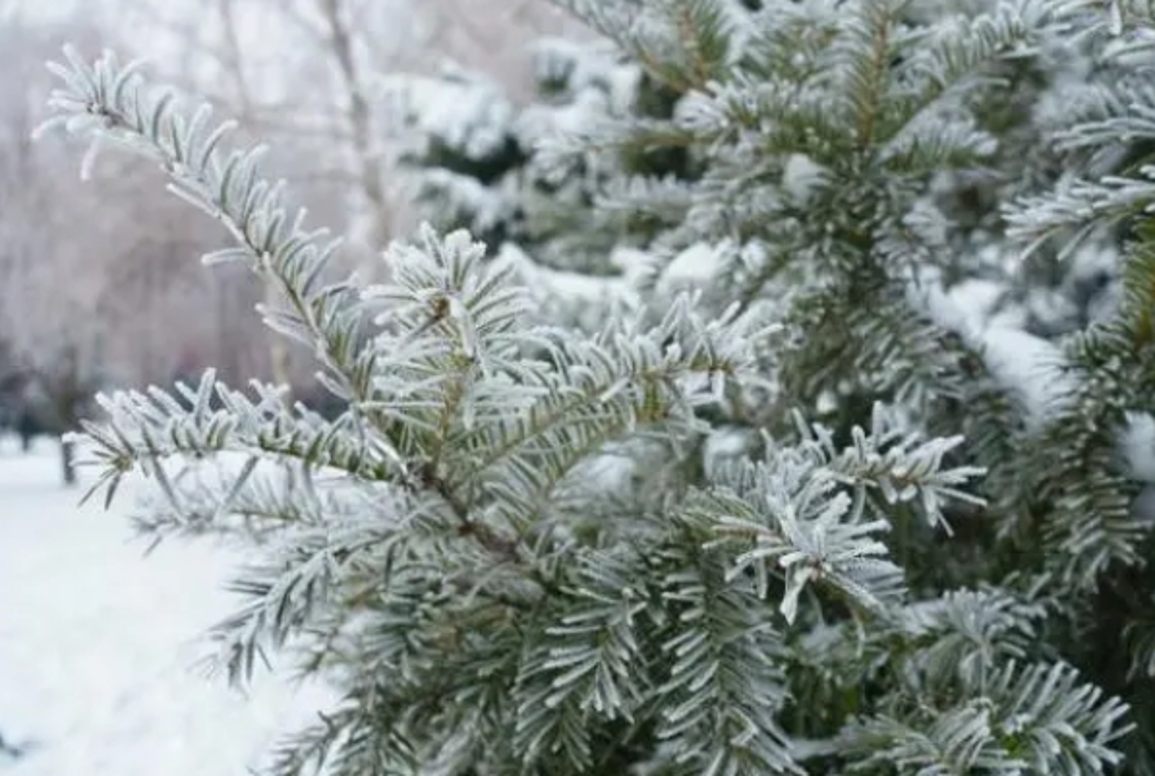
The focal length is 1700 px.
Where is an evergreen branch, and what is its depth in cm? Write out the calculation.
Position in the image: (225, 200)
Endpoints: (66, 49), (372, 370)
Size in pixels = sqrt((372 - 66)^2 + (370 - 49)^2) = 443 px
Actual size ≈ 20.0 cm
Depth = focal length * actual size / size in pixels = 1700 * 20.0 / 443 = 76.7 cm
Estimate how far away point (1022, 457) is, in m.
1.001
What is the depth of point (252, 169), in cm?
77.0
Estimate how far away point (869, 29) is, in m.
0.991
